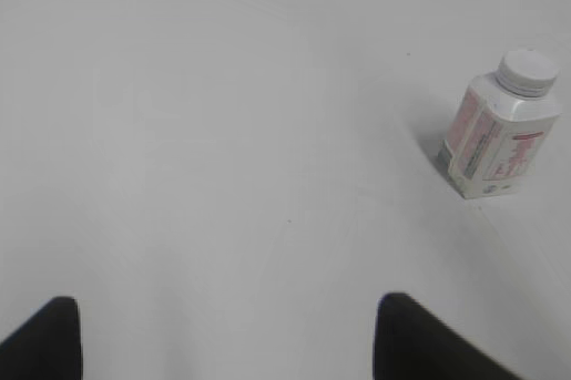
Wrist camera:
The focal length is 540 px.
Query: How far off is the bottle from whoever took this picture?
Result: 36.0 centimeters.
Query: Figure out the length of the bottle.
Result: 10.7 centimeters.
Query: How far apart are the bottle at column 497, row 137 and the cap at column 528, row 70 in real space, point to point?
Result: 4.6 centimeters.
